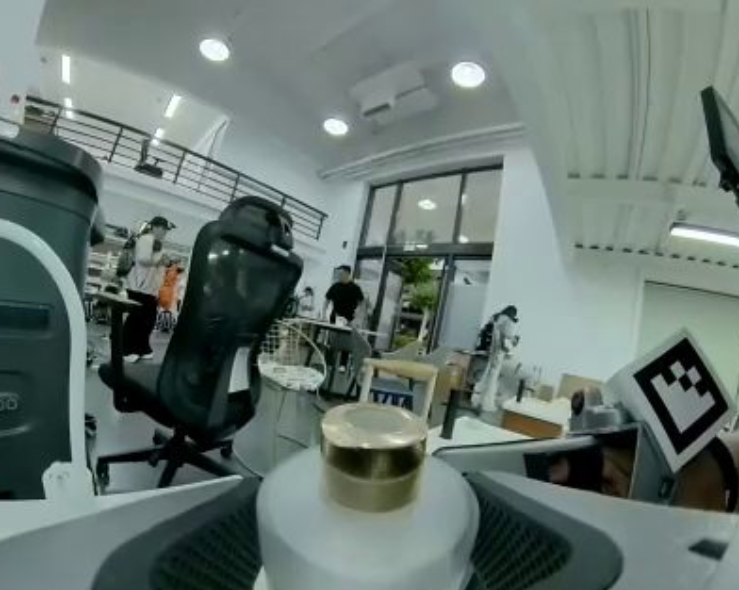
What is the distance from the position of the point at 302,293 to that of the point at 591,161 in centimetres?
583.3

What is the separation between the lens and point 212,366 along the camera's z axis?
2.756ft

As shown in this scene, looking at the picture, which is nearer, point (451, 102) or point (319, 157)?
point (451, 102)

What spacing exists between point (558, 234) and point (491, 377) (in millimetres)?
2046

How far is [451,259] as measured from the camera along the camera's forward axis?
553.2cm

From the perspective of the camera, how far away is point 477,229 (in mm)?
5339

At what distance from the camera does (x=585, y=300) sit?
12.465ft

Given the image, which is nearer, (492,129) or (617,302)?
(617,302)

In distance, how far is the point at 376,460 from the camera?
5.5 centimetres

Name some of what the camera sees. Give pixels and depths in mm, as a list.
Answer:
- bottle (362, 570): 46 mm

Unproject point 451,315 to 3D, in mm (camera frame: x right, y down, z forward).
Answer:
(1557, 372, 5296)

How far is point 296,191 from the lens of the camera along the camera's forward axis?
6.68 m

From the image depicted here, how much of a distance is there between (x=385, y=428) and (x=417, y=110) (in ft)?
21.14

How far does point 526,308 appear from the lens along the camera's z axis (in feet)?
14.06

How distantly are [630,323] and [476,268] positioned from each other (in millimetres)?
2766

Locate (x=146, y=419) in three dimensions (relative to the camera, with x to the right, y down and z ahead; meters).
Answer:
(-1.349, 0.697, 1.339)

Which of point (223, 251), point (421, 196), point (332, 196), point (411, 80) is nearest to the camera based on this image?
point (223, 251)

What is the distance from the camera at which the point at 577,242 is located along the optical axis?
3810 mm
